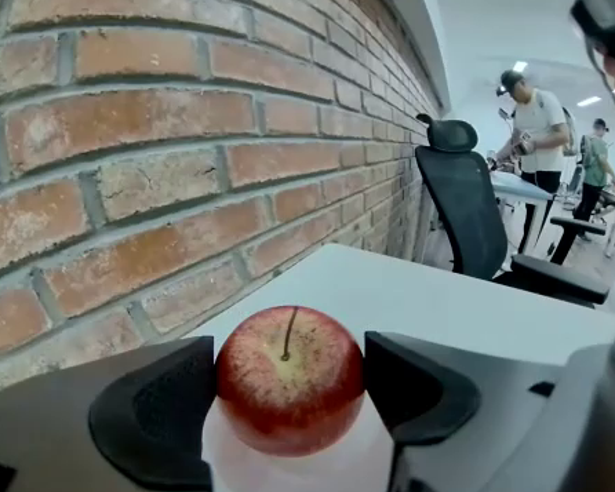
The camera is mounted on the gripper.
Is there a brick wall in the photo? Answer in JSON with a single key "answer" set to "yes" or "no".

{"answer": "yes"}

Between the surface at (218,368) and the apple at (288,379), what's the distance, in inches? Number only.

1.2

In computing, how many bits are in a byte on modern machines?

Eight bits

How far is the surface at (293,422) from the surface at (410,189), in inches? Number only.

40.9

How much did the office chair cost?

The photo doesn't show what the chair cost, so I can't tell.

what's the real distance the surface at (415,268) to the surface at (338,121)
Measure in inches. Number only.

11.0

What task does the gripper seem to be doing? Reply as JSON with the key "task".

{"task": "gripping an apple over a white table"}

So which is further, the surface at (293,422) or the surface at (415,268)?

surface at (415,268)

